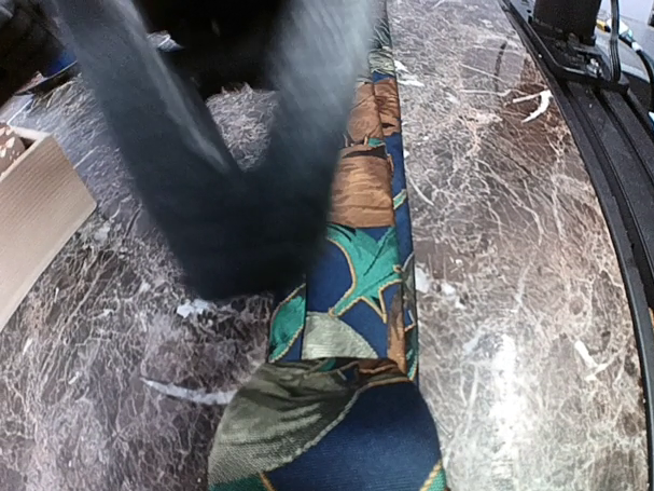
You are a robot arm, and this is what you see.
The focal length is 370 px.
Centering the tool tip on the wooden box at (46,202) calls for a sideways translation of 14.8 cm left.
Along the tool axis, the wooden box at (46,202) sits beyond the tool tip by 8.1 cm.
